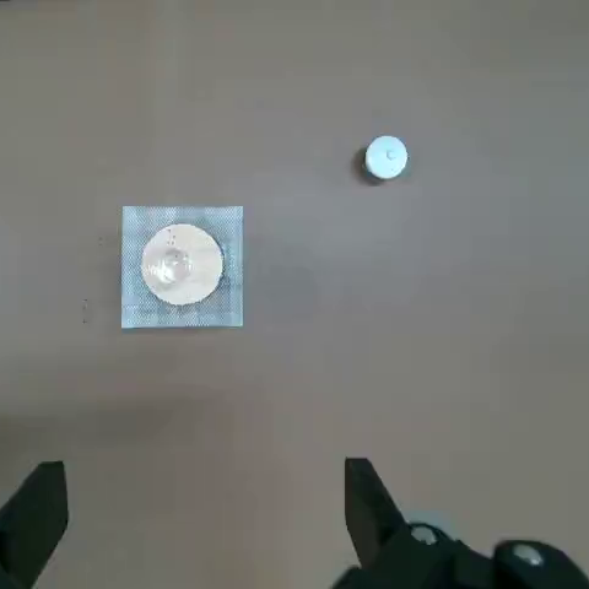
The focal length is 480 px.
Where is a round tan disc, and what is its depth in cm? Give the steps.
Location: (180, 258)
Edge pixels: (153, 236), (210, 292)
Span in the image = sqrt((210 - 153)^2 + (292 - 236)^2) = 80 px
True span ≈ 8.2 cm
Depth = focal length * true span / span in the image = 480 * 8.2 / 80 = 49.2 cm
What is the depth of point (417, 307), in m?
0.622
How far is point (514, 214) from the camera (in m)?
0.619
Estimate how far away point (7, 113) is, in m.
0.608
